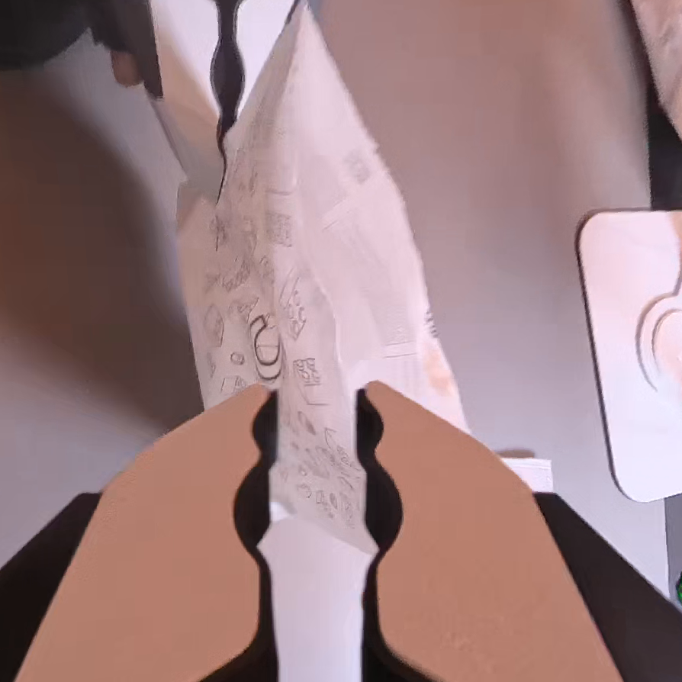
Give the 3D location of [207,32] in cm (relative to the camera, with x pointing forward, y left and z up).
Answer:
(26.0, 5.3, 11.7)

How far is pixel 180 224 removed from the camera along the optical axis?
32.3 centimetres

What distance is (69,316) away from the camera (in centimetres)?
32.6

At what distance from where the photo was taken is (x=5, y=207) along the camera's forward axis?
1.064 feet

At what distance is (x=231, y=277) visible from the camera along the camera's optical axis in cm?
24.9

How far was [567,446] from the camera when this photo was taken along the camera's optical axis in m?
0.453

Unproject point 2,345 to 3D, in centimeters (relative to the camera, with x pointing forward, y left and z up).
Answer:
(30.9, 17.3, -0.5)

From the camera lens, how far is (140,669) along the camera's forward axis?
0.207ft

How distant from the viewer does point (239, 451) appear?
102mm

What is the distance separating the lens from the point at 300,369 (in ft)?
0.551

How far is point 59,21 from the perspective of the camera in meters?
0.343
